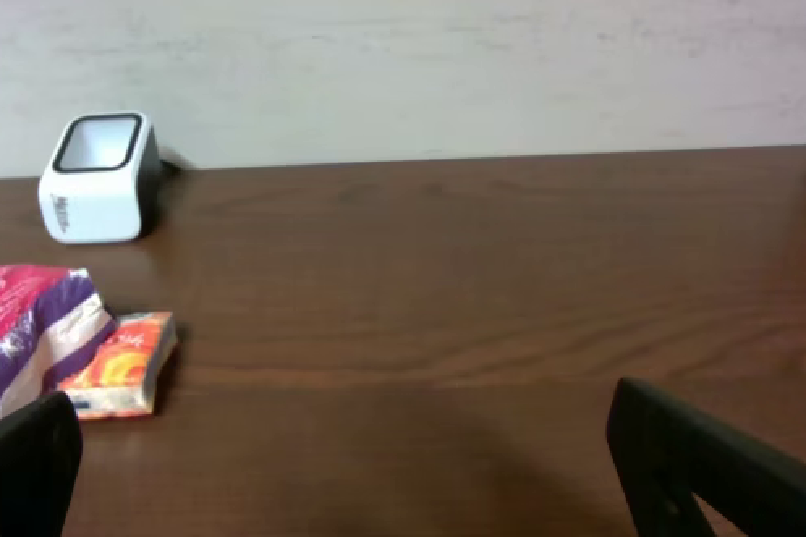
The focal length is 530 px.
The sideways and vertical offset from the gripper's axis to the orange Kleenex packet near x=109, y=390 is 0.13m left and 0.12m down.
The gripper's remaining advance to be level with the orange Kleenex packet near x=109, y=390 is 0.16m.
